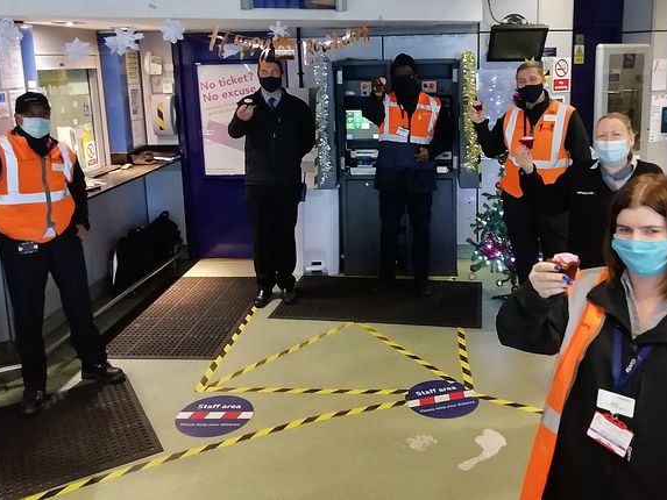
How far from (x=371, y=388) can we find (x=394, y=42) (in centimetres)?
319

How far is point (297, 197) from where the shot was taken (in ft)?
18.6

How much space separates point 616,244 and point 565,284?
15 centimetres

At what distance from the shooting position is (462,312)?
17.8 ft

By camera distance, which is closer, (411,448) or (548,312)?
(548,312)

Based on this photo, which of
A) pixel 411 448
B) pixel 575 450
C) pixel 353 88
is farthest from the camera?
pixel 353 88

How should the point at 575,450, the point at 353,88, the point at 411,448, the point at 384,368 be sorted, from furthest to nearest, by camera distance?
the point at 353,88
the point at 384,368
the point at 411,448
the point at 575,450

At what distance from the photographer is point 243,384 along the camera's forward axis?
4400mm

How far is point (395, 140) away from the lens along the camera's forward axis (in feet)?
18.5

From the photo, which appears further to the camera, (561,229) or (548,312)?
(561,229)

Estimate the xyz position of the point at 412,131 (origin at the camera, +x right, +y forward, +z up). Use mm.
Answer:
(589, 5598, 878)

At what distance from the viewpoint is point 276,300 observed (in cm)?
587

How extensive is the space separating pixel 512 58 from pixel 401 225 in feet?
5.37

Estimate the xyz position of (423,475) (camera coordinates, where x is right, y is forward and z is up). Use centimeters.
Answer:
(40, 338, -101)

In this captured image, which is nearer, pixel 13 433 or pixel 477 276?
pixel 13 433

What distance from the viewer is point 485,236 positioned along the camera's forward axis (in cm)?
566

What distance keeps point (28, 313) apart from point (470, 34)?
4.06m

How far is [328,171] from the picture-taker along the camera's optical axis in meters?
6.08

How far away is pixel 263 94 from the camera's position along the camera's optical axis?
5.45 meters

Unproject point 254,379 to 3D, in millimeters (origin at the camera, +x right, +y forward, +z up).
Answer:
(-464, 4460, -762)

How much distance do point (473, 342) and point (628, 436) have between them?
3.20 meters

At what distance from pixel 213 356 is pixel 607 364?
340cm

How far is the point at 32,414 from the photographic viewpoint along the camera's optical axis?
4.10 m
